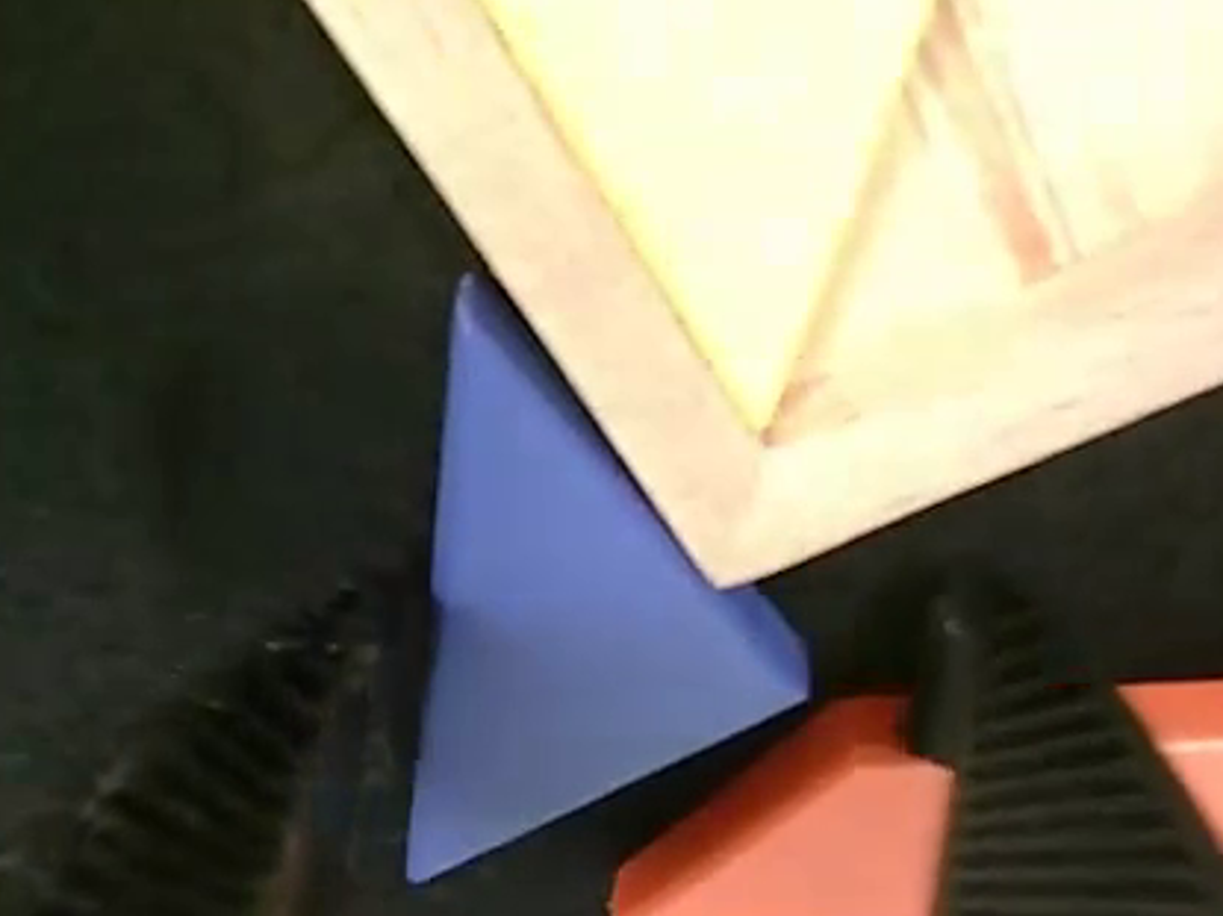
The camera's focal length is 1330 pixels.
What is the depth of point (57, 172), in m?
0.101
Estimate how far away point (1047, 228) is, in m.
0.100
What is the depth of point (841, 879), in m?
0.126
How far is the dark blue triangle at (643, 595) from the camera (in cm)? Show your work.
Actual size: about 3.1 cm
Edge pixels: (433, 577), (776, 607)
Size in the image = sqrt((776 - 433)^2 + (607 - 577)^2) = 344 px
Depth = focal length * actual size / size in the image = 1330 * 3.1 / 344 = 12.0 cm
